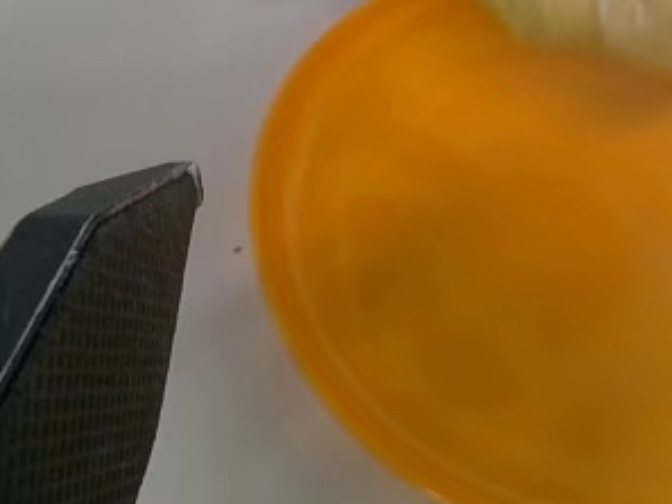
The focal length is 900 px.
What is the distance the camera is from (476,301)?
0.804 ft

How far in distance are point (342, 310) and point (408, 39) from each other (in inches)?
3.92

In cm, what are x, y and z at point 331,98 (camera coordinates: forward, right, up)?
(27.0, -0.1, 4.7)

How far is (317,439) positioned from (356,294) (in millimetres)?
40

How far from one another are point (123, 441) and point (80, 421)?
1.0cm

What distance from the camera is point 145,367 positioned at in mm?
87

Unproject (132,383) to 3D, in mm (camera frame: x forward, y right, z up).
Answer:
(84, -18, -12)

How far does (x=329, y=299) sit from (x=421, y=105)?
0.255ft

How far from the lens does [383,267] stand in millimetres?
247

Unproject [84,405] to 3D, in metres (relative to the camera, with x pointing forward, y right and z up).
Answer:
(0.073, -0.020, -0.012)

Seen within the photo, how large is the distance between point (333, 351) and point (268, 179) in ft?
0.177

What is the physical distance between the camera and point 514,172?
0.889ft

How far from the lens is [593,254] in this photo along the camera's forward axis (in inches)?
10.15

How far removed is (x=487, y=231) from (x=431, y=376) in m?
0.051

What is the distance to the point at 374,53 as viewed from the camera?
279 millimetres

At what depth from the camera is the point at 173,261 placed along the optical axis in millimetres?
94

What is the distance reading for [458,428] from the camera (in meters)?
0.222

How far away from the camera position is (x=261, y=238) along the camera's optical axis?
23.8 cm
